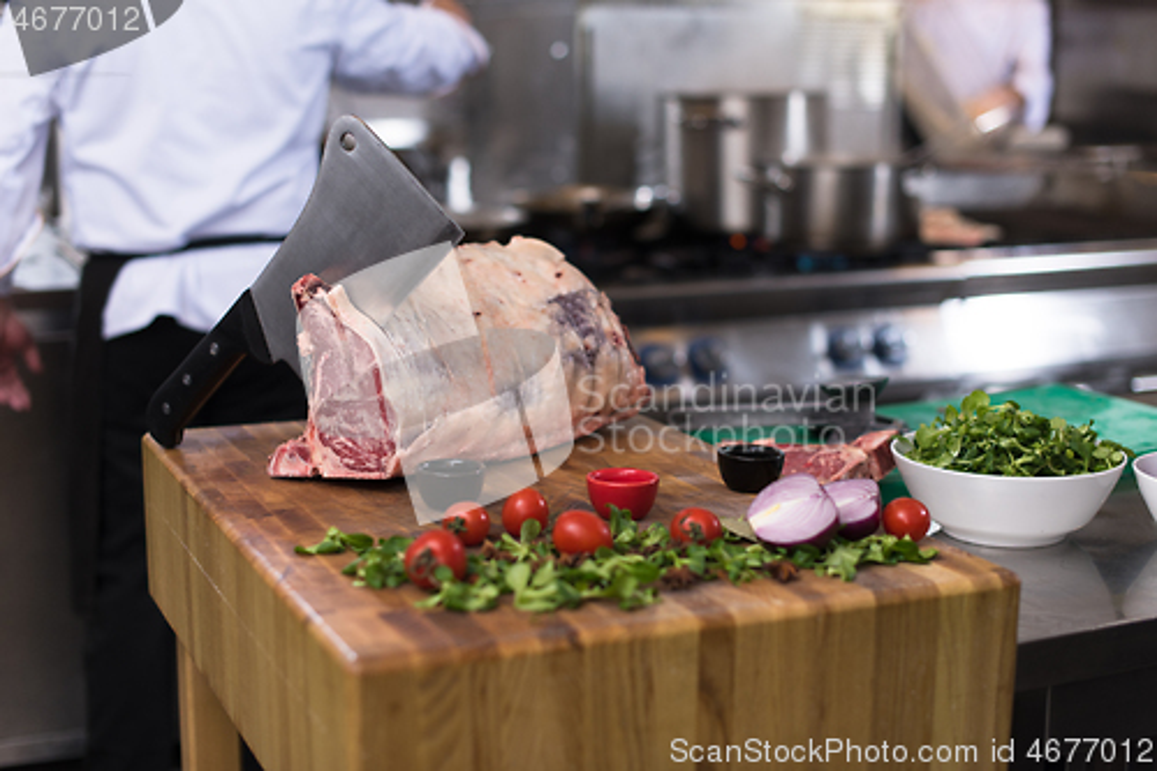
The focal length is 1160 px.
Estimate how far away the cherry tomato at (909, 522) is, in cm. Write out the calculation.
Opposite edges: (882, 519), (931, 519)
Real size: about 4.6 cm
Size in the image = 931 - 882 = 49 px
Distance from the camera = focal length * real size / size in the image = 1160 * 4.6 / 49 = 108.9 cm
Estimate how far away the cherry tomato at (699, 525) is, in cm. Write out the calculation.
Opposite edges: (669, 528), (722, 528)
Real size: about 4.9 cm
Size in the image = 722 - 669 = 53 px
Distance from the camera = focal length * real size / size in the image = 1160 * 4.9 / 53 = 107.2 cm
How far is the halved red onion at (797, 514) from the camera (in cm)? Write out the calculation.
Opposite edges: (746, 514), (838, 514)
Real size: about 8.2 cm
Size in the image = 838 - 746 = 92 px
Distance from the camera = focal length * real size / size in the image = 1160 * 8.2 / 92 = 103.4 cm
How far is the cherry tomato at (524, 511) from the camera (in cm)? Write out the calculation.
Opposite edges: (518, 491), (518, 537)
Real size: about 4.5 cm
Size in the image = 537 - 491 = 46 px
Distance from the camera = focal length * real size / size in the image = 1160 * 4.5 / 46 = 113.5 cm
